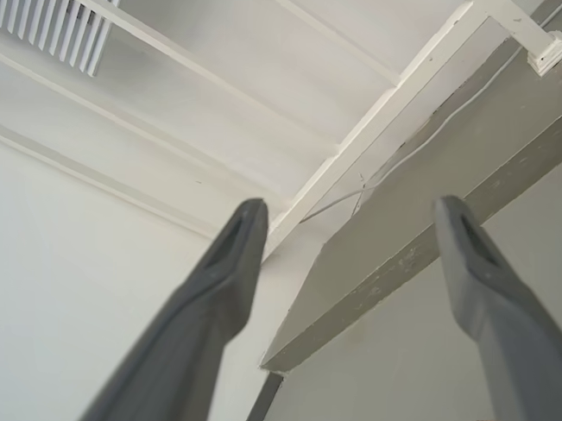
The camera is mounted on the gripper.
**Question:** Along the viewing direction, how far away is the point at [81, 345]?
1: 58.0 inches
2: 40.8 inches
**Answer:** 2

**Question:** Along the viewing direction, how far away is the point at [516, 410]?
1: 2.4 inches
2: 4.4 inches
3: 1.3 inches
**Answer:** 1

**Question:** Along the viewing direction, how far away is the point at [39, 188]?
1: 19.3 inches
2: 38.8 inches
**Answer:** 2

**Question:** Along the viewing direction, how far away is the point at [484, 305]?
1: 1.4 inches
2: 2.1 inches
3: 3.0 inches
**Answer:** 3

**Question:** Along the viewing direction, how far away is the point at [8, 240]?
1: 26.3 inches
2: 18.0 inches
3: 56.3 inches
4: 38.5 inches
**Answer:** 4

